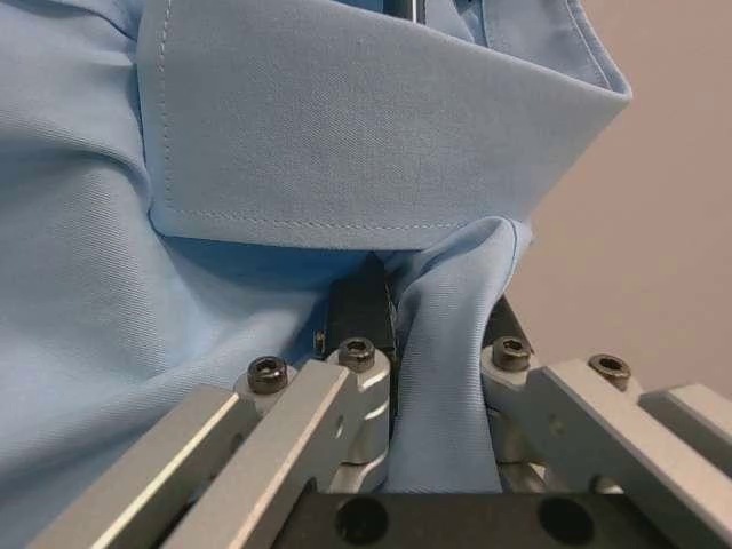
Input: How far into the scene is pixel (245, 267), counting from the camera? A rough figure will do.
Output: 20 cm
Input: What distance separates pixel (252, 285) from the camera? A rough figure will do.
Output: 20 cm
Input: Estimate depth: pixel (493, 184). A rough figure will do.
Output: 19 cm
